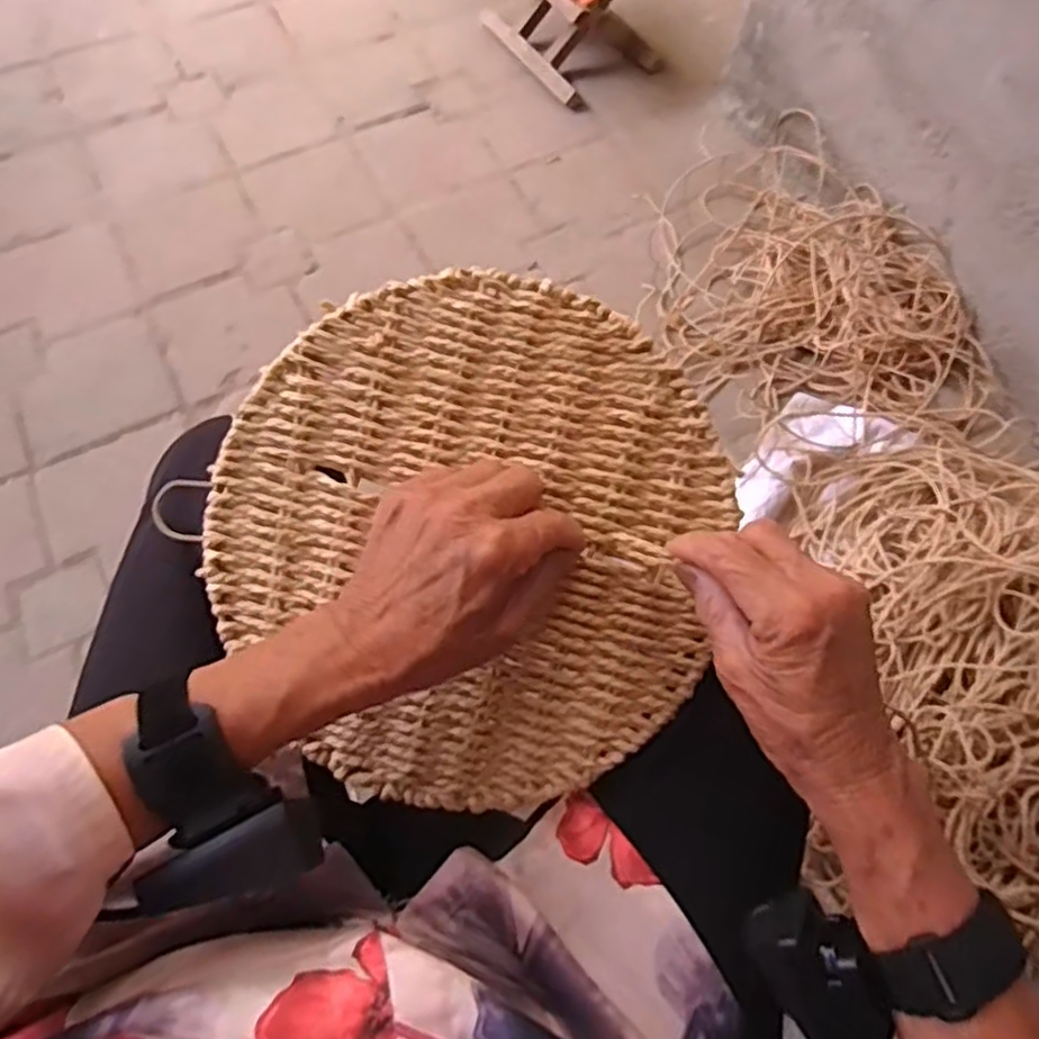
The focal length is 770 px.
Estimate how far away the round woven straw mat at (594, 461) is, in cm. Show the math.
Edges: (474, 270), (474, 814)
Actual size ≈ 29.4 cm
Apparent size = 814 - 270 = 544 px
Distance from the camera = focal length * actual size / apparent size = 770 * 29.4 / 544 = 41.6 cm
